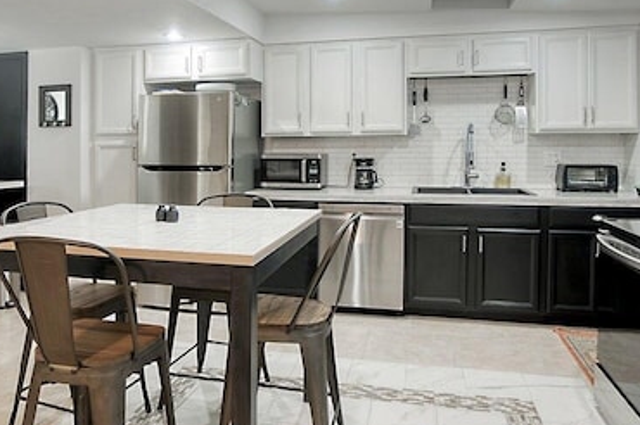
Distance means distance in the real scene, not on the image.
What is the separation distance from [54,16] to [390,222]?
8.89ft

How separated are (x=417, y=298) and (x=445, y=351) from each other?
63 centimetres

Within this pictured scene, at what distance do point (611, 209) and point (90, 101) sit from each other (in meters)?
4.22

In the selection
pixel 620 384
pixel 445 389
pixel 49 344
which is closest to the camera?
pixel 49 344

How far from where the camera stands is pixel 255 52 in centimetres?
434

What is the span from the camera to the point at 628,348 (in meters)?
2.30

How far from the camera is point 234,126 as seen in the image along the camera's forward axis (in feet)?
13.5

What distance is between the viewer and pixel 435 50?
4283 millimetres

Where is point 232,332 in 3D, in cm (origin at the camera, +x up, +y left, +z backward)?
(-36, 27, -170)

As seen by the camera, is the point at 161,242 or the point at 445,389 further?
the point at 445,389

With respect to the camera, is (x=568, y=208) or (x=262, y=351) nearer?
(x=262, y=351)

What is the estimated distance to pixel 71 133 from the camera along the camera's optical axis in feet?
15.1

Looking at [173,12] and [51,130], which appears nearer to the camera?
[173,12]

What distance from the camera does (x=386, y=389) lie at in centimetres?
292

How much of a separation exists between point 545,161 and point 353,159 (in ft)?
5.15

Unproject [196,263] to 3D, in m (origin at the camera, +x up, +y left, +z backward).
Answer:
(-0.15, 0.39, -1.70)

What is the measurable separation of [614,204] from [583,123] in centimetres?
75

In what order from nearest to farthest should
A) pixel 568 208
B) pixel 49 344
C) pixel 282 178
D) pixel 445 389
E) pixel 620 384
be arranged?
pixel 49 344, pixel 620 384, pixel 445 389, pixel 568 208, pixel 282 178

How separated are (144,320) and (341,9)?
2.83 m

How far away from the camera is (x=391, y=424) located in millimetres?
2571

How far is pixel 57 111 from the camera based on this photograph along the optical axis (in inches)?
181

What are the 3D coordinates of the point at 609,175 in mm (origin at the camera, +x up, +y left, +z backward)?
(298, -2214, -4177)

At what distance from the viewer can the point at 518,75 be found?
433 centimetres
